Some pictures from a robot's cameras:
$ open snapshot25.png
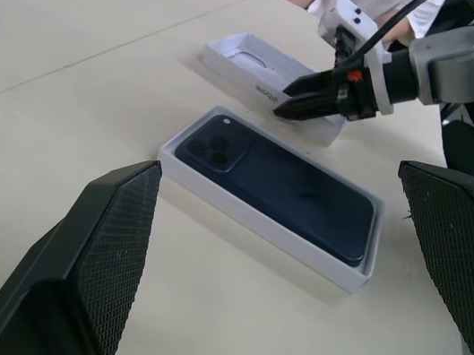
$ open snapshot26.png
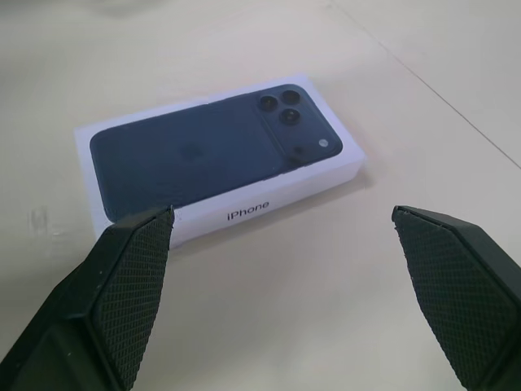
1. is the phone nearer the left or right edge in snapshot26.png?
left
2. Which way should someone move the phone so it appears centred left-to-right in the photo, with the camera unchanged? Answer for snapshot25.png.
left
